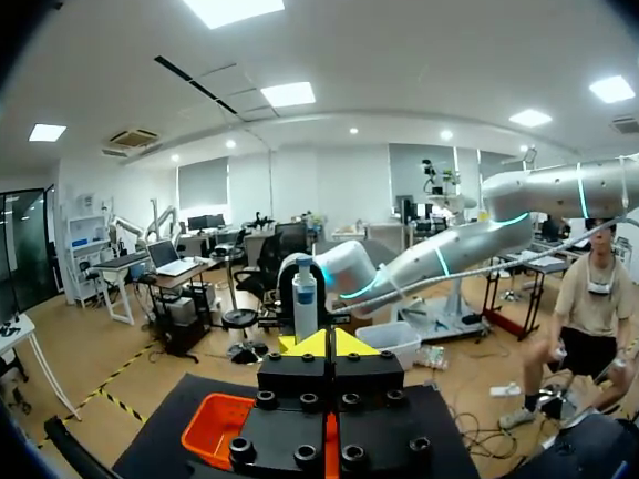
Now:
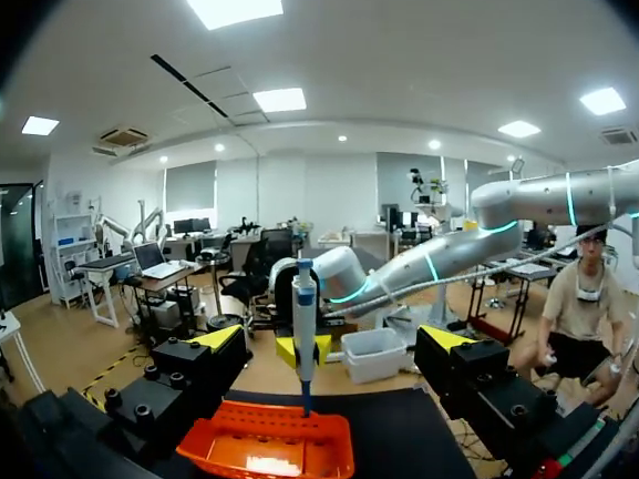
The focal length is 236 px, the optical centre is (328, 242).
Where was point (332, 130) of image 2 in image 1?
[343, 122]
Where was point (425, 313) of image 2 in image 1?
[440, 306]
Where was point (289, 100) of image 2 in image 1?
[298, 94]
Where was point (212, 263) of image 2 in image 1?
[226, 259]
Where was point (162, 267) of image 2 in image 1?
[176, 265]
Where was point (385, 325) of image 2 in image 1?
[400, 318]
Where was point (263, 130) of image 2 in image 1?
[273, 125]
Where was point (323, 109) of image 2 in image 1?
[332, 102]
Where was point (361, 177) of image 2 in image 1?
[374, 169]
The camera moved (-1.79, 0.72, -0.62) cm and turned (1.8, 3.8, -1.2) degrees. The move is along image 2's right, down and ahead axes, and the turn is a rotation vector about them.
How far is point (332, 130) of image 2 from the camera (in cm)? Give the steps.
Same point in image 1: (343, 122)
Lens distortion: too large to triangulate
Estimated depth ≈ 347.7 cm
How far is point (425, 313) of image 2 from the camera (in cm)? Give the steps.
Same point in image 1: (440, 306)
Lens distortion: too large to triangulate
Estimated depth ≈ 224.1 cm
